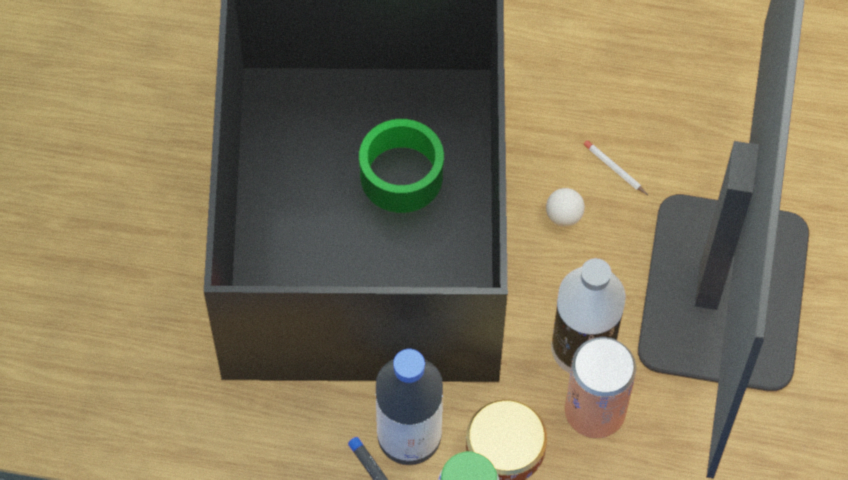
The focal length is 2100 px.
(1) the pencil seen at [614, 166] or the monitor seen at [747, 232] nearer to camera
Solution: monitor
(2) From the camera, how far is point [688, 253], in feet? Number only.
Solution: 7.6
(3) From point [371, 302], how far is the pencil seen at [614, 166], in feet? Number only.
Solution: 1.4
